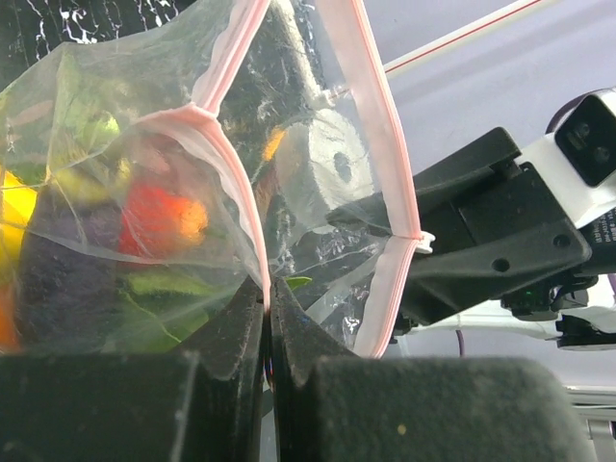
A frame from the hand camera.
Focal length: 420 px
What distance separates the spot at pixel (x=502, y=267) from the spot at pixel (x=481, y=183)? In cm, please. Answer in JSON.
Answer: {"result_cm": 6.2}
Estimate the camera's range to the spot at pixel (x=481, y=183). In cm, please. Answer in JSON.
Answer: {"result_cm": 25.4}
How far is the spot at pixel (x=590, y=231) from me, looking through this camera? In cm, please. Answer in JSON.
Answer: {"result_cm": 29.7}
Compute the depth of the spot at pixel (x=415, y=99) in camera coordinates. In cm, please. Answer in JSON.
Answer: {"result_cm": 81.6}
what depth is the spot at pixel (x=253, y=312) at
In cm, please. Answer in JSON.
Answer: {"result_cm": 10.4}
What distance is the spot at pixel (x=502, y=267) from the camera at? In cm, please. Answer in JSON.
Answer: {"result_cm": 21.2}
